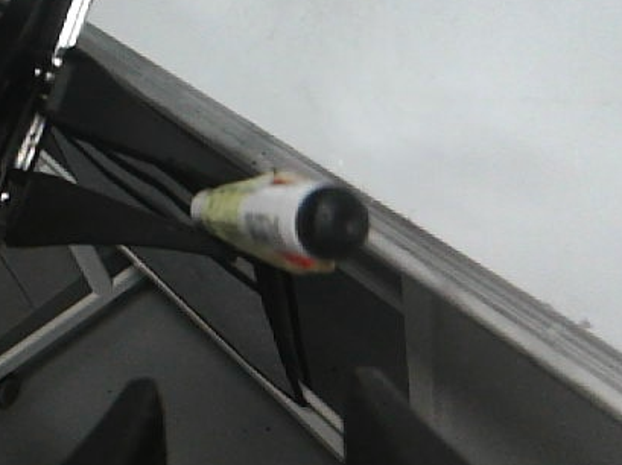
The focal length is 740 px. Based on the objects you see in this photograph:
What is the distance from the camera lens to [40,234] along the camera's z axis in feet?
0.691

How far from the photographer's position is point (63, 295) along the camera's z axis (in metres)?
1.311

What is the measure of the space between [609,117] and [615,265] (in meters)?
0.050

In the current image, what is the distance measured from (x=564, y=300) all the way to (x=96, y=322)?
1263 millimetres

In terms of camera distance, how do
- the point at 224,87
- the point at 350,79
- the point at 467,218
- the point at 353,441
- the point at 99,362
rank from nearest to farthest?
1. the point at 353,441
2. the point at 467,218
3. the point at 350,79
4. the point at 224,87
5. the point at 99,362

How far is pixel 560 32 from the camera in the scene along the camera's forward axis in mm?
277

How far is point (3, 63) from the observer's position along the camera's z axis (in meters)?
0.203

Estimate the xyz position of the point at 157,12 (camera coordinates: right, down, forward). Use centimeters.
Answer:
(-8.6, -12.3, 41.1)

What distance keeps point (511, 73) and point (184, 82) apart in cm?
17.8

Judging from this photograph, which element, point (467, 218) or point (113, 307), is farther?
point (113, 307)

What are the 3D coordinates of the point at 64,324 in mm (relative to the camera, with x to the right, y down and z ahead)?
(-449, 168, 1330)

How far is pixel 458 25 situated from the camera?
301 millimetres

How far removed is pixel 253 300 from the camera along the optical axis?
0.612m

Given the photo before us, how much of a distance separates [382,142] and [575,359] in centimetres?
11.5

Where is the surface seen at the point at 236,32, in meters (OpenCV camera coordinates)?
(-0.038, -0.101, 0.372)

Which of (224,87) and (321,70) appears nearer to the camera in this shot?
(321,70)

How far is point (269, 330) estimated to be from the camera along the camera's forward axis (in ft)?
2.082

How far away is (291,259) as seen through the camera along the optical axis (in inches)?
6.47

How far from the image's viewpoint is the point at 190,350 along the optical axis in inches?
53.07

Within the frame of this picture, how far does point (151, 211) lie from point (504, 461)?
0.325 m

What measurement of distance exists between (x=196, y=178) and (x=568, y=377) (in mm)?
140

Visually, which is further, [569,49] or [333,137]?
[333,137]

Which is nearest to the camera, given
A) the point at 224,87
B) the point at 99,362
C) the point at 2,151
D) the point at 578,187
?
the point at 2,151
